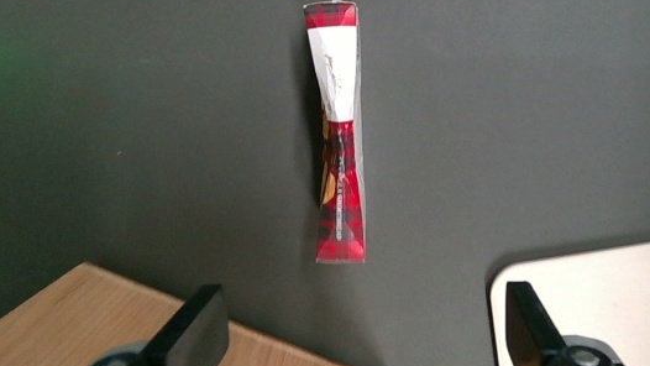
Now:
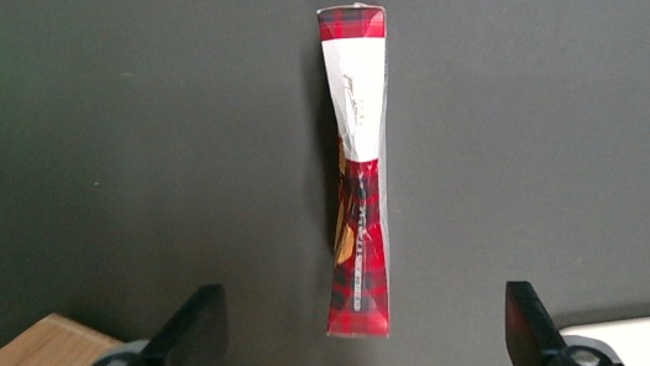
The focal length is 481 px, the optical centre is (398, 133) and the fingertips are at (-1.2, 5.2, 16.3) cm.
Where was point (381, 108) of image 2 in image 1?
[354, 81]
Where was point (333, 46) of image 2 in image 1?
[316, 32]
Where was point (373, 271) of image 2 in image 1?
[351, 208]
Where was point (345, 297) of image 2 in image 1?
[329, 229]
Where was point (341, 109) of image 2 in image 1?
[323, 81]
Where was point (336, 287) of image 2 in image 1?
[322, 222]
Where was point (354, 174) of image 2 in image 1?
[335, 132]
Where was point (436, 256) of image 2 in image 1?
[405, 206]
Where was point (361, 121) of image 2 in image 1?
[339, 90]
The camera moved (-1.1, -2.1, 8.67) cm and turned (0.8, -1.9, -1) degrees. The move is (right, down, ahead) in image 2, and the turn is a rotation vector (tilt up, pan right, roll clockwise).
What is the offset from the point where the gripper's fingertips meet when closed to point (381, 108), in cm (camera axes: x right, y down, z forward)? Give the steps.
Same point in image 1: (354, 81)
Lens distortion: small
With the camera's turn undone = (354, 81) rotated by (-0.8, 1.9, 1) degrees = (371, 87)
Parallax in y = 87 - 108 = -21 px
Pixels from centre = 87 - 133 = -46 px
Depth = (focal length · move down - pixels from centre · move ahead) / parallax = (481 · (-2.1) - (-46) · 8.67) / (-21) = (-1010.1 - (-398.82)) / (-21) = -611.28 / (-21) = 29.1 cm
Right of the camera = (x - centre x) · depth / focal length = (381 - 398) · 29.1 / 481 = -1.0 cm
Down from the camera = (y - centre y) · depth / focal length = (108 - 133) · 29.1 / 481 = -1.5 cm
From the fingertips = (right, down, depth) - fingertips = (-1.0, -1.5, 29.1) - (-1.2, 5.2, 16.3) = (0.2, -6.7, 12.8) cm
Between the fingers? no
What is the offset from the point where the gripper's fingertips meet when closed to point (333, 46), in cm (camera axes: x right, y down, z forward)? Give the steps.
Same point in image 1: (316, 32)
Lens distortion: small
With the camera's turn undone = (316, 32) rotated by (-0.8, 1.9, 1) degrees = (334, 38)
Parallax in y = 38 - 46 = -8 px, too small to triangulate
Depth by eye ≈ 28.2 cm
Right of the camera = (x - centre x) · depth / focal length = (333 - 398) · 28.2 / 481 = -3.8 cm
Down from the camera = (y - centre y) · depth / focal length = (46 - 133) · 28.2 / 481 = -5.1 cm
From the fingertips = (right, down, depth) - fingertips = (-3.8, -5.1, 28.2) - (-1.2, 5.2, 16.3) = (-2.6, -10.3, 11.9) cm
Between the fingers? no
